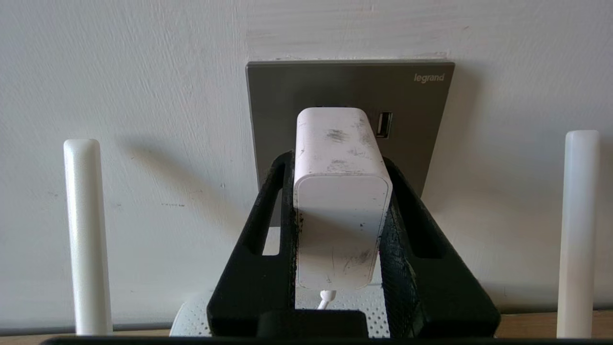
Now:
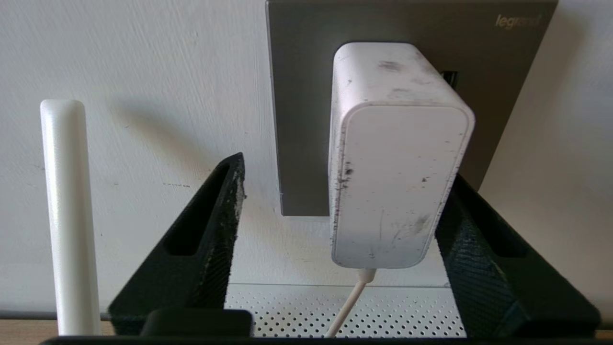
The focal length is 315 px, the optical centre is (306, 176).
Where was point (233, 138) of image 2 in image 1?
[221, 164]
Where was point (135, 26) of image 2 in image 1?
[142, 81]
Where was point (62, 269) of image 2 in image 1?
[80, 278]
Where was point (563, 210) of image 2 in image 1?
[488, 213]
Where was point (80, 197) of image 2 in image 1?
[96, 218]
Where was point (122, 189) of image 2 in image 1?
[125, 210]
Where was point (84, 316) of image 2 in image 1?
[99, 318]
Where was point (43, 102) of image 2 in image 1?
[66, 142]
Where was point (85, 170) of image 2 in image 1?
[99, 196]
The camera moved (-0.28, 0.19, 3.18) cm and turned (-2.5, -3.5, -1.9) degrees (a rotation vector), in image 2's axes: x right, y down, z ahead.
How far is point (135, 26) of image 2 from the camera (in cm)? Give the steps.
Match in image 1: (142, 81)
Lens distortion: small
Without the rotation = (142, 81) rotated by (2.5, 3.5, 1.9) degrees = (167, 64)
Disparity in y = 64 - 26 = 38 px
Pixels from centre = 64 - 176 = -112 px
Depth = (focal length * move down - pixels from centre * move ahead) / disparity = (315 * 0.19 - (-112) * 3.18) / 38 = (59.85 - (-356.16)) / 38 = 416.01 / 38 = 10.9 cm
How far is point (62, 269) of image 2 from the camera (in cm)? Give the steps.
Match in image 1: (80, 278)
Lens distortion: small
Without the rotation = (80, 278) rotated by (2.5, 3.5, 1.9) degrees = (108, 252)
Disparity in x = 108 - 62 = 46 px
Pixels from centre = 108 - 306 = -198 px
Depth = (focal length * move right - pixels from centre * move ahead) / disparity = (315 * (-0.28) - (-198) * 3.18) / 46 = (-88.2 - (-629.64)) / 46 = 541.44 / 46 = 11.8 cm
